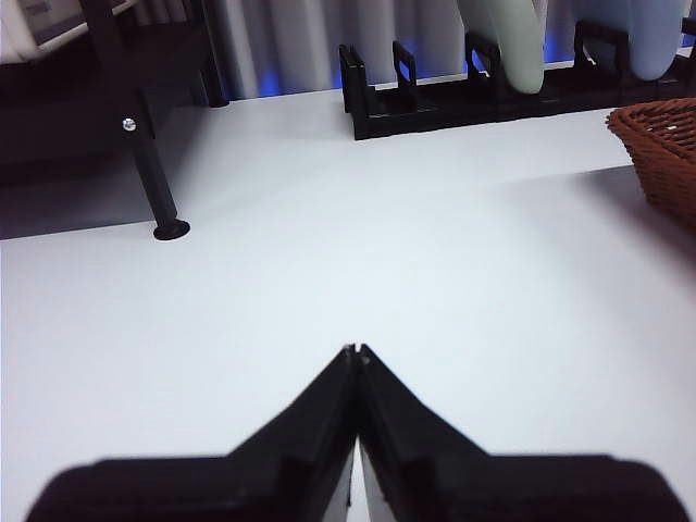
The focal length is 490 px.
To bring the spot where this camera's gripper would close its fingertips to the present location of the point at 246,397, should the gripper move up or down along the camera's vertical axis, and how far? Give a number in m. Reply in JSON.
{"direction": "down", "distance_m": 0.044}

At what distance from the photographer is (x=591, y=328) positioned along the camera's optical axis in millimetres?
280

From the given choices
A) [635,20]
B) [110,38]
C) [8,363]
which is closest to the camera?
[8,363]

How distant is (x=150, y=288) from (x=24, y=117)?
14.2 cm

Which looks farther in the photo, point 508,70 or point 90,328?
point 508,70

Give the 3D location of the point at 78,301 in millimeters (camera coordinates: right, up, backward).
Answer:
(-191, -27, -342)

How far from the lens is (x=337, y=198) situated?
17.41 inches

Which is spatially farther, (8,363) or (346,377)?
(8,363)

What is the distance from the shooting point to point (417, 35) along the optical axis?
75.1 cm

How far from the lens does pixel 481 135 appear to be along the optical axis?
1.766 feet

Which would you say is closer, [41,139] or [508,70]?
[41,139]

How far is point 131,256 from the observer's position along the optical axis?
1.269 feet

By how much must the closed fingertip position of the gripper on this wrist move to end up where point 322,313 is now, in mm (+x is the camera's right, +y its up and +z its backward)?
(-21, -6, -177)

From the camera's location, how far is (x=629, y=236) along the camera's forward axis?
0.353 m

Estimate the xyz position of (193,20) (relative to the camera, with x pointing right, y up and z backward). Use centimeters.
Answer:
(-21.9, 32.5, -66.6)

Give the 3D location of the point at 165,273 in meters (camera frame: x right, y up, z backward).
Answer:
(-0.139, -0.008, -0.362)

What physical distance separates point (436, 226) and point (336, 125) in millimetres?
274

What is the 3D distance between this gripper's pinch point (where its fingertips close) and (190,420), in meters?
0.153

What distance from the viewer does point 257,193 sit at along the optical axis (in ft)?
1.524

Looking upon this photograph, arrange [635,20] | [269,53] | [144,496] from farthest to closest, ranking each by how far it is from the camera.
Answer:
[269,53], [635,20], [144,496]

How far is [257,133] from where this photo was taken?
606 mm

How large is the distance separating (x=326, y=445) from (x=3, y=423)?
25.6cm

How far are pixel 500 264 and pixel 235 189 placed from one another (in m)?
0.265

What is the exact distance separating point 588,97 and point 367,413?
1.919 ft

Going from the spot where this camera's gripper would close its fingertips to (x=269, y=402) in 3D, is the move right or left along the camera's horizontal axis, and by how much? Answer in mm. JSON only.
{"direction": "left", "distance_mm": 45}

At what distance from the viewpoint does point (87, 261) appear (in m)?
0.386

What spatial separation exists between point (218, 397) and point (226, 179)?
0.286 metres
